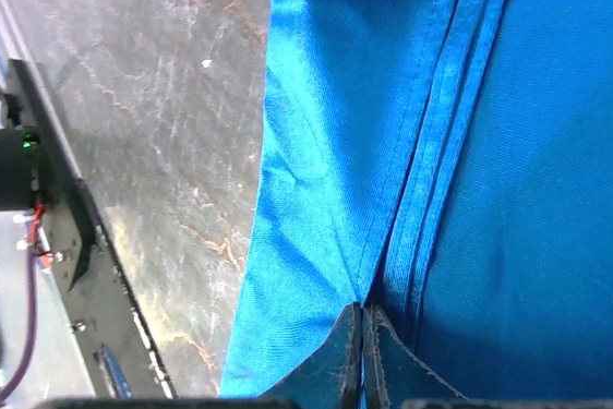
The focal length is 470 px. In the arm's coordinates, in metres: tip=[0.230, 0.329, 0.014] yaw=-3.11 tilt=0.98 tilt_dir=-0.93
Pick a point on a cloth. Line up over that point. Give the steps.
Cloth: at (549, 158)
Where the gripper would land: (374, 311)
Offset right in the picture ≈ 0.055 m
Offset up in the picture ≈ 0.046 m
Picture right, in the arm's axes = (cos(yaw), sin(yaw)) = (cos(-3.11), sin(-3.11)) = (-1.000, -0.032)
Picture up, in the arm's axes = (-sin(yaw), cos(yaw)) = (0.032, -1.000)
Move = offset right · picture right + offset up · picture up = 0.055 · (-1.000, -0.032) + 0.046 · (0.032, -1.000) = (-0.054, -0.048) m
Target = tip + move = (0.230, 0.329) + (-0.054, -0.048) = (0.176, 0.281) m
Distance to move = √((-0.054)² + (-0.048)²) = 0.072 m
Already lined up (within 0.02 m)? 0.072 ≥ 0.02, so no
